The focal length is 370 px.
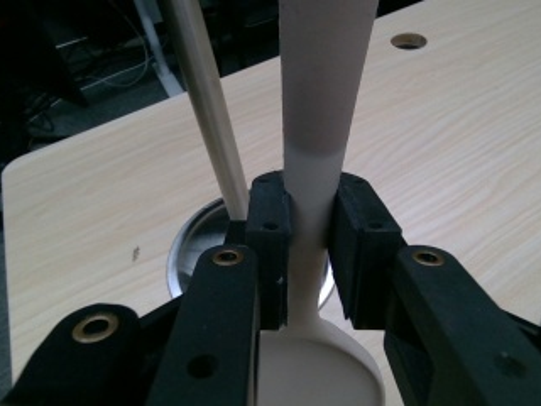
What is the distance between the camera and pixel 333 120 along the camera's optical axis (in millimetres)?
78

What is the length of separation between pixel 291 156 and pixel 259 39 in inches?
74.78

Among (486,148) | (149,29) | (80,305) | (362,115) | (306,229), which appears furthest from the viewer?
(149,29)

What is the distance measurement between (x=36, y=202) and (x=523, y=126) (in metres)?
0.526

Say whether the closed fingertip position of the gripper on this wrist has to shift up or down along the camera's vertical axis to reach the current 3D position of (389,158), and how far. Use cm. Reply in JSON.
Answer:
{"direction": "up", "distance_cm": 4.8}

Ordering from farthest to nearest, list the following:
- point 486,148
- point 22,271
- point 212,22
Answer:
1. point 212,22
2. point 486,148
3. point 22,271

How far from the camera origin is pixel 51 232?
36.7 centimetres

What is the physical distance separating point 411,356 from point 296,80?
0.060m

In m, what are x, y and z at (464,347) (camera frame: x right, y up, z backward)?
(0.028, -0.021, -0.052)

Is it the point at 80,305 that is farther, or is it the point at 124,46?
the point at 124,46

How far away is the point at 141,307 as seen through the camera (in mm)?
302

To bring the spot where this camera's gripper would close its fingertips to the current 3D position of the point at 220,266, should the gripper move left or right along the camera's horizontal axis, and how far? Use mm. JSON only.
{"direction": "left", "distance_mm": 23}

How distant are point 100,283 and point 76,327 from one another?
0.291 meters

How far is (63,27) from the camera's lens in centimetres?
188.3

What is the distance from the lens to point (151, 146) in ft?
1.426

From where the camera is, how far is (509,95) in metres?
0.416

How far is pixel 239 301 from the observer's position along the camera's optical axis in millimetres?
63

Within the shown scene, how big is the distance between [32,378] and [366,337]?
0.248 m

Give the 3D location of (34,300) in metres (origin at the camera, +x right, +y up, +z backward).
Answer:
(-0.202, -0.083, -0.320)

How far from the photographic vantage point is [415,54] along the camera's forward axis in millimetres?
490

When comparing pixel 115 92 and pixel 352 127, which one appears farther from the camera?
pixel 115 92

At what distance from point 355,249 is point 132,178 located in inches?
14.39

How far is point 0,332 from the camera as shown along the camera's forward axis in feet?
3.297

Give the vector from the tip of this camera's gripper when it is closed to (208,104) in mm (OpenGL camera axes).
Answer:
(-46, 55, -85)

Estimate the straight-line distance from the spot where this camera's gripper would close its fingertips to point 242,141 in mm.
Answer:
322

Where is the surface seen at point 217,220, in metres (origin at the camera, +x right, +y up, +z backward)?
(-0.049, -0.016, -0.342)

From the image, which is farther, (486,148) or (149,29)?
(149,29)
